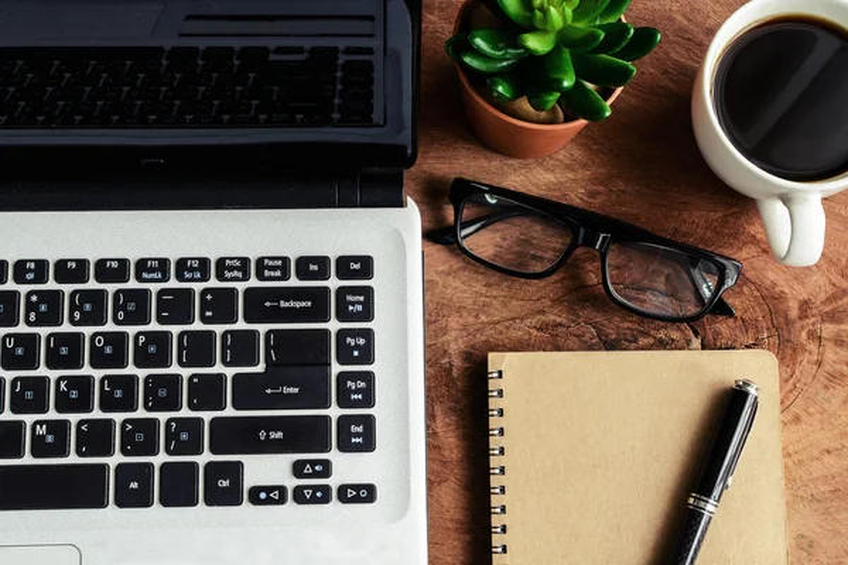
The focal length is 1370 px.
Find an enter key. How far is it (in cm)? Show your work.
Pixel: (283, 389)
Edge pixels: (233, 391), (328, 386)
Span in pixels = √((328 − 233)² + (391 − 386)²) = 95 px
Actual span ≈ 4.0 cm
Distance = focal length × actual span / span in pixels = 1370 × 4.0 / 95 = 57.7 cm
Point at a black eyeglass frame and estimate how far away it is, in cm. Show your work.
Pixel: (585, 238)
Edge pixels: (452, 204), (732, 286)
Span in pixels = √((732 − 452)² + (286 − 204)²) = 292 px
Actual span ≈ 13.4 cm
Distance = focal length × actual span / span in pixels = 1370 × 13.4 / 292 = 62.9 cm
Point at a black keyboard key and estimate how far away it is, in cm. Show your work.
Pixel: (270, 435)
Edge pixels: (209, 437), (330, 434)
Span in pixels = √((330 − 209)² + (437 − 434)²) = 121 px
Actual span ≈ 5.1 cm
Distance = focal length × actual span / span in pixels = 1370 × 5.1 / 121 = 57.7 cm
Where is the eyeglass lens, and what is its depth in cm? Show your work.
Pixel: (512, 235)
Edge pixels: (461, 216), (564, 252)
Span in pixels = √((564 − 461)² + (252 − 216)²) = 109 px
Actual span ≈ 5.1 cm
Distance = focal length × actual span / span in pixels = 1370 × 5.1 / 109 = 64.1 cm
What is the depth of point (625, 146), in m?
0.641
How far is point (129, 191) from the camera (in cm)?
61.0
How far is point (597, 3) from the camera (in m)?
0.565
